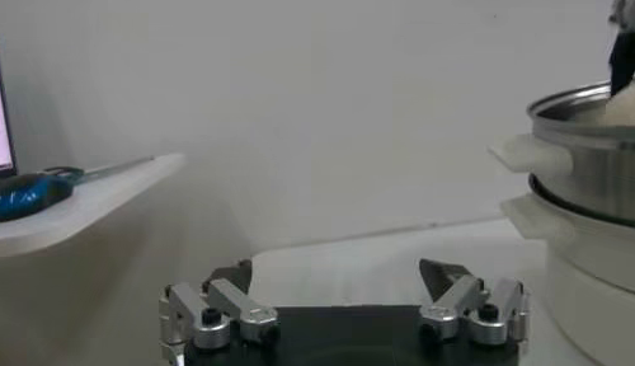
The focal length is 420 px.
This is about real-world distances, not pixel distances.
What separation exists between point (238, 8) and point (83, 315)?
0.685 metres

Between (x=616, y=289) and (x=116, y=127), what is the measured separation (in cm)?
74.4

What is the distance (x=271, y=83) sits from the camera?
2.251ft

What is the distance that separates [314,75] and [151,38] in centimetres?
28.1

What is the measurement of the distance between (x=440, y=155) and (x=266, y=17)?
36.1 centimetres

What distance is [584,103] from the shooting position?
0.452 metres

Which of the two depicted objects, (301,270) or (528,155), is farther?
(301,270)

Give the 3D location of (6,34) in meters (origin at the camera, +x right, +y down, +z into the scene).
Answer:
(-0.545, -0.259, 0.712)

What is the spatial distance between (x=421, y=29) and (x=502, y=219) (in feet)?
1.107

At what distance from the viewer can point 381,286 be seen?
568 mm

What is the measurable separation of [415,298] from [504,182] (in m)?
0.288

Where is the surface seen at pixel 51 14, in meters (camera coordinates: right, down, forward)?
(-0.455, -0.287, 0.694)

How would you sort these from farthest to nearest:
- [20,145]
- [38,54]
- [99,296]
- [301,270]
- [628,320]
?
[99,296] > [20,145] > [38,54] > [301,270] > [628,320]

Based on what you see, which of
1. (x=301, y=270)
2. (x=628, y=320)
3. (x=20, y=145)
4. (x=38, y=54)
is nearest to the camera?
(x=628, y=320)

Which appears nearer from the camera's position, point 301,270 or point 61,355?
point 301,270

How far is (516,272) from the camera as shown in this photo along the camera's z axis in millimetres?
537

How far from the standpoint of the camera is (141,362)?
870 millimetres

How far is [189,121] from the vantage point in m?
0.719

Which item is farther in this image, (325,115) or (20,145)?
(20,145)

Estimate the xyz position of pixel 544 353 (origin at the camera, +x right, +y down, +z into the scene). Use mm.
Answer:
(211, 159, 392)

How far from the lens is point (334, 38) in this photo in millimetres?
656

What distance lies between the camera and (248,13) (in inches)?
25.96

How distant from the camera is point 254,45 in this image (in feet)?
2.206
